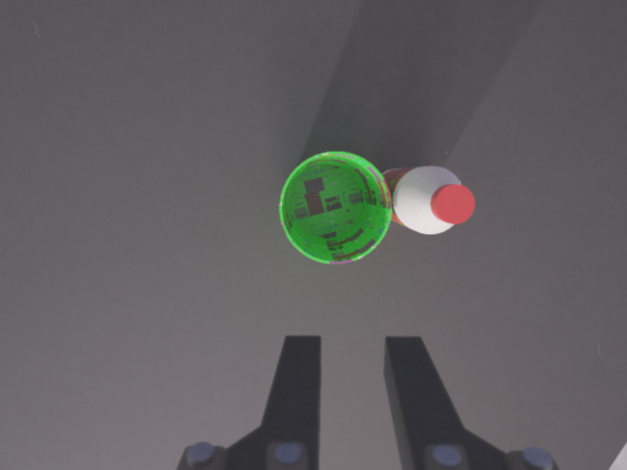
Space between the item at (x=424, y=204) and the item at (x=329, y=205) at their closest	0.6 cm
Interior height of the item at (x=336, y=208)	12.7 cm
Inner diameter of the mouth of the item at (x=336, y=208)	9.3 cm
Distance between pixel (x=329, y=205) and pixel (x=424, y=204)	17.0 cm
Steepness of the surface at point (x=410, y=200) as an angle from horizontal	66 degrees
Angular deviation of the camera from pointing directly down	8 degrees
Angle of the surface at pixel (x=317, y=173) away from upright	90 degrees
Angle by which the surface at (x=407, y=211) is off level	67 degrees
